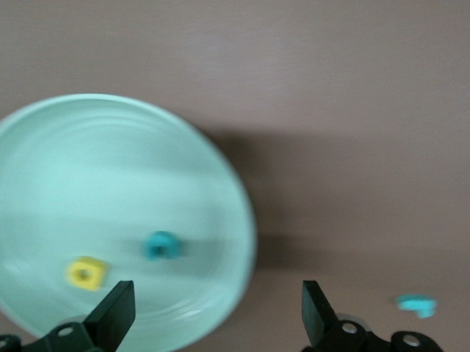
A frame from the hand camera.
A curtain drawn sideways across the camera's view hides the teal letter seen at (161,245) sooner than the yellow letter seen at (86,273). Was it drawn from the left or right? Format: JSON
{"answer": "right"}
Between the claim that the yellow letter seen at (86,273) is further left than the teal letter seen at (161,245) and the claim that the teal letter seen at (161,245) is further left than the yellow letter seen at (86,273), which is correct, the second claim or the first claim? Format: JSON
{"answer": "the first claim"}
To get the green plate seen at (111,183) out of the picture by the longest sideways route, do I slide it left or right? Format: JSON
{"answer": "right"}
